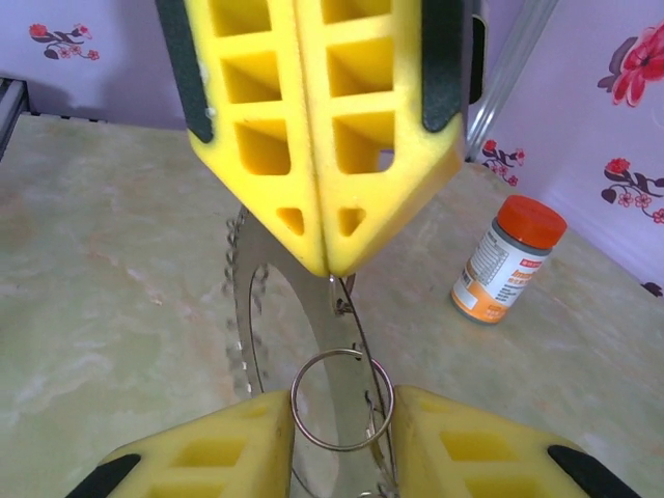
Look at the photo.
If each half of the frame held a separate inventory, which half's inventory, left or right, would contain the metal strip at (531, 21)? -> right
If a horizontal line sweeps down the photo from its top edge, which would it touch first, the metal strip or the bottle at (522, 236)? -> the metal strip
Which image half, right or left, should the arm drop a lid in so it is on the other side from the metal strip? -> left
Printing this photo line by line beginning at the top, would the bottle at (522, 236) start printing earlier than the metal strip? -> no
